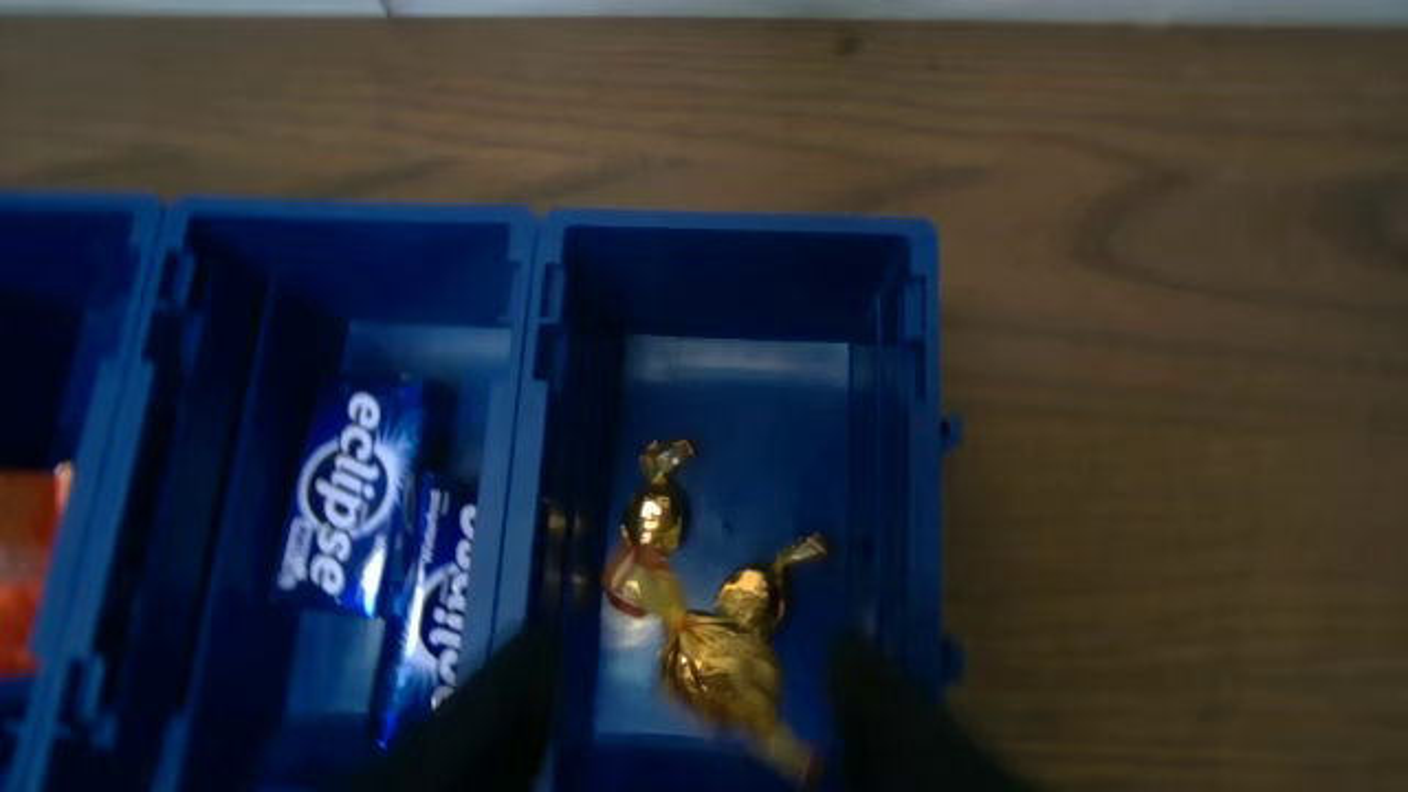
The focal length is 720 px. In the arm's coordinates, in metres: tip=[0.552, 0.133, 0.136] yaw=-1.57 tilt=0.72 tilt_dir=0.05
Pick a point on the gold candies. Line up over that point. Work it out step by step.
Gold candies: pixel (727, 628)
Going straight down, the gripper lands at: (719, 593)
Gap right in the image ≈ 0.003 m
Gap up in the image ≈ -0.010 m
Image right, in the arm's axes = (cos(yaw), sin(yaw)) = (cos(-1.57), sin(-1.57)) = (0.001, -1.000)
Image up, in the arm's axes = (-sin(yaw), cos(yaw)) = (1.000, 0.001)
Move = gap right × image right + gap up × image up = 0.003 × (0.001, -1.000) + (-0.010) × (1.000, 0.001) = (-0.010, -0.003) m
Target = tip + move = (0.552, 0.133) + (-0.010, -0.003) = (0.542, 0.130) m
Distance to move = √((-0.010)² + (-0.003)²) = 0.010 m
Lined up already (within 0.02 m)? 0.010 < 0.02, so yes
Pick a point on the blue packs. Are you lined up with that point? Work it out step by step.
Blue packs: pixel (353, 518)
Going straight down, the gripper lands at: (719, 593)
Gap right in the image ≈ -0.114 m
Gap up in the image ≈ 0.020 m
Image right, in the arm's axes = (cos(yaw), sin(yaw)) = (cos(-1.57), sin(-1.57)) = (0.001, -1.000)
Image up, in the arm's axes = (-sin(yaw), cos(yaw)) = (1.000, 0.001)
Move = gap right × image right + gap up × image up = -0.114 × (0.001, -1.000) + 0.020 × (1.000, 0.001) = (0.020, 0.114) m
Target = tip + move = (0.552, 0.133) + (0.020, 0.114) = (0.572, 0.247) m
Distance to move = √(0.020² + 0.114²) = 0.116 m
Lined up (within 0.02 m)? 0.116 ≥ 0.02, so no
